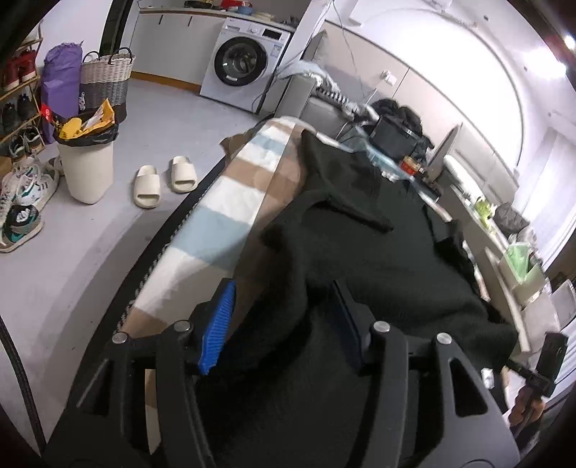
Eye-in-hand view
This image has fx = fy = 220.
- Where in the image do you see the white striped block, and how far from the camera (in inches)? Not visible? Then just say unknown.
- unknown
